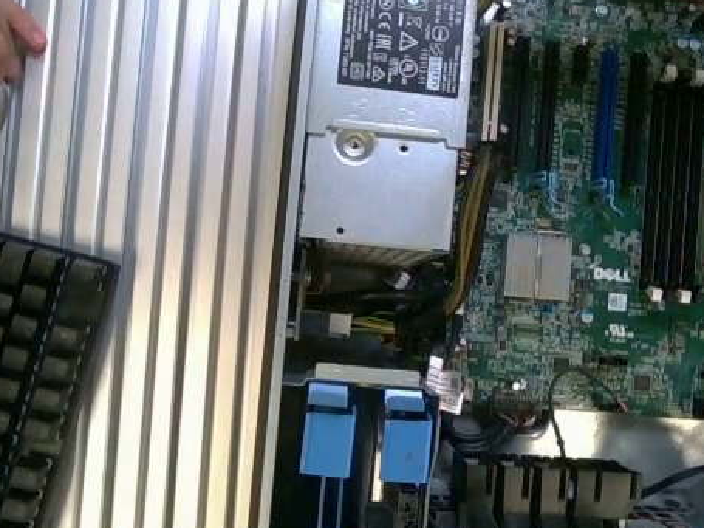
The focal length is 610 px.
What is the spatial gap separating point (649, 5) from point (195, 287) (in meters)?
0.362

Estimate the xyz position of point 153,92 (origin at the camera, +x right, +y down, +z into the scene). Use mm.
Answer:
(-132, -115, 416)

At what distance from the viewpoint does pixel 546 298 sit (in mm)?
387

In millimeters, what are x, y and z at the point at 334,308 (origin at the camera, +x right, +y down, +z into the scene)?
(-9, 23, 312)

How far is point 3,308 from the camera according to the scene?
0.365m

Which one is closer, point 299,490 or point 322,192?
point 322,192

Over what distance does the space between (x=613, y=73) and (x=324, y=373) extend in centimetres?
29.3

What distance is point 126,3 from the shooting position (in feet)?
1.371

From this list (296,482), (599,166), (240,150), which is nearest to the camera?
(296,482)

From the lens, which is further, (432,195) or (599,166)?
(599,166)

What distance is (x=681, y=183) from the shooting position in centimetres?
40.0

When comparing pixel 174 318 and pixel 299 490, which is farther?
pixel 174 318

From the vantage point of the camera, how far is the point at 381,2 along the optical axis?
25.1 cm

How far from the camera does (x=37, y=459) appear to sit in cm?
37.0

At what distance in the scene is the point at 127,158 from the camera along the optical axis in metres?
0.412

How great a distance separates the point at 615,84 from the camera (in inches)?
15.71

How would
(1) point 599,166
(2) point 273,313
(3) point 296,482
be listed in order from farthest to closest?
1. (1) point 599,166
2. (3) point 296,482
3. (2) point 273,313

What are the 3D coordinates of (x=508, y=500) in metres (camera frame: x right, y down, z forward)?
(0.082, 0.125, 0.312)

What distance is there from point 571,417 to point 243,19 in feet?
1.148

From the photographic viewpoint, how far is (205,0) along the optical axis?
1.381ft

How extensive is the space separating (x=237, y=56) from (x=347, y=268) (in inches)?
6.48

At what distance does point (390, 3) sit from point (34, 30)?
274mm

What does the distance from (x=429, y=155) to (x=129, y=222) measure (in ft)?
0.793
